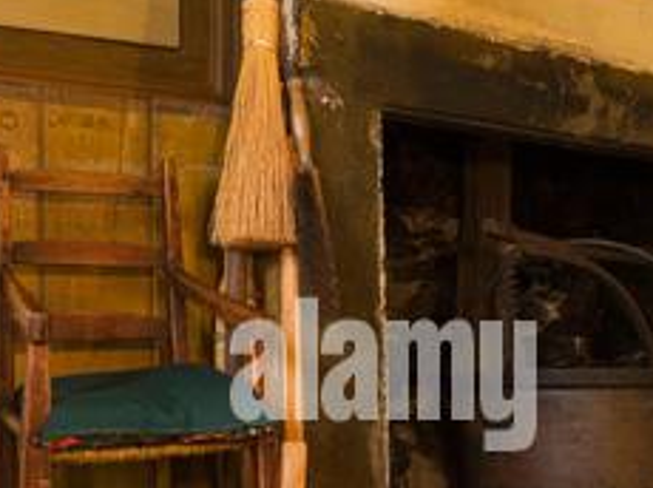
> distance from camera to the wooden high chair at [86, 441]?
It's 1.74m away.
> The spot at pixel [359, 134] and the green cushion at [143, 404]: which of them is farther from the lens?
The spot at pixel [359, 134] is deeper.
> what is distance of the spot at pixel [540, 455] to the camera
About 2.36m from the camera.
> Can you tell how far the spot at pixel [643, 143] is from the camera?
Estimated at 2.53m.
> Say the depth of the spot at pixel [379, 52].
About 2.12m.
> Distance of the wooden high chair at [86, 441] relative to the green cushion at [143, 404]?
Straight line: 0.10m.
